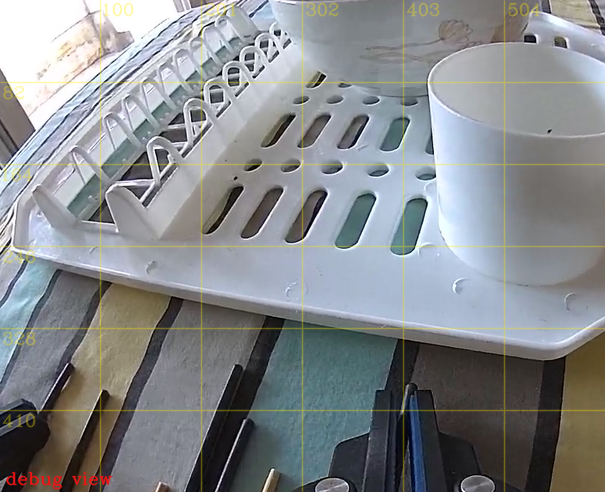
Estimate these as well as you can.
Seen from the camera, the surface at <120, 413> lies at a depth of 155 mm.
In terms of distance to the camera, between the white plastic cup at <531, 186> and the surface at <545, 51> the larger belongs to the surface at <545, 51>.
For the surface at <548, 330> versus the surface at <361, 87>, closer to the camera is the surface at <548, 330>.
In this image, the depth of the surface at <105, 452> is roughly 146 mm.
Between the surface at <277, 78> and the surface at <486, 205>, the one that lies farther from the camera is the surface at <277, 78>.
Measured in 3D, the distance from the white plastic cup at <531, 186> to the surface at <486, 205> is 17 mm.
